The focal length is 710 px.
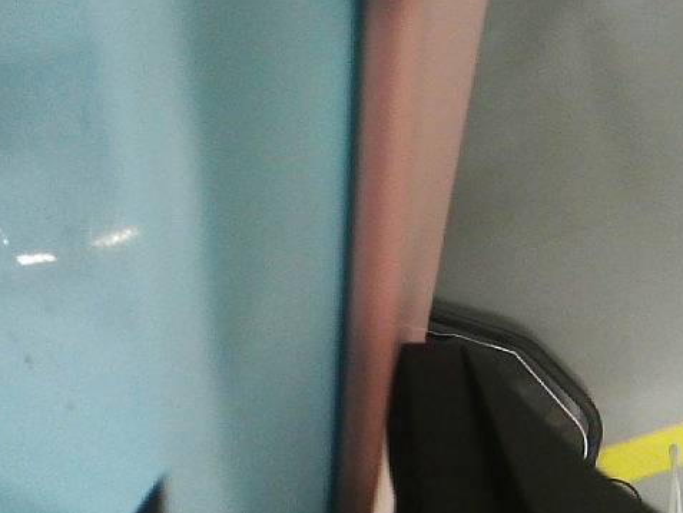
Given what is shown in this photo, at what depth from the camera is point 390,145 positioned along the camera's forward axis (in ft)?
0.323

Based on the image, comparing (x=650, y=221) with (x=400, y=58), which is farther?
(x=650, y=221)

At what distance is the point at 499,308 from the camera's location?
1.262 metres

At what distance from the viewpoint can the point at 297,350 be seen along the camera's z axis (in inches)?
3.39

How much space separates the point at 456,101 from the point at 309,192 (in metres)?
0.076

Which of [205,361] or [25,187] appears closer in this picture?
[205,361]

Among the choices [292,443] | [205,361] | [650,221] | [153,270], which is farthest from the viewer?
[650,221]

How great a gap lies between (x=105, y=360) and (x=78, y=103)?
68 millimetres

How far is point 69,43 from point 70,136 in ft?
0.075

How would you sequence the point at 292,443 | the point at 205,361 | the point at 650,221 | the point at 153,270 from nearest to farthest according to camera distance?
1. the point at 292,443
2. the point at 205,361
3. the point at 153,270
4. the point at 650,221

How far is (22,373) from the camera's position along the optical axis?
20.1 centimetres

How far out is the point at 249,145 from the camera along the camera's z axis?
0.275ft

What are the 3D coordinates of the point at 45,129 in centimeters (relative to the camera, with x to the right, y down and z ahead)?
(-7.2, -3.1, 17.3)

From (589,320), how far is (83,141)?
96.7cm

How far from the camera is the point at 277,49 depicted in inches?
3.22

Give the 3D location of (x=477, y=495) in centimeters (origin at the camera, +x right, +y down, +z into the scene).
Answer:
(1.6, 2.8, 8.6)

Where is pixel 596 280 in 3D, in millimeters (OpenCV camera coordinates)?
(334, 31, 933)

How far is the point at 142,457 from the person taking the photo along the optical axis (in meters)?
0.206

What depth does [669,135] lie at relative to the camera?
2.936 feet

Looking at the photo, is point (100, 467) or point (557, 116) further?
point (557, 116)

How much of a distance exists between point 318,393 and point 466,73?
102 millimetres

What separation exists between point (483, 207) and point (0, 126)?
116.9 cm

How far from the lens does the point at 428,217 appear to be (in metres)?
0.134
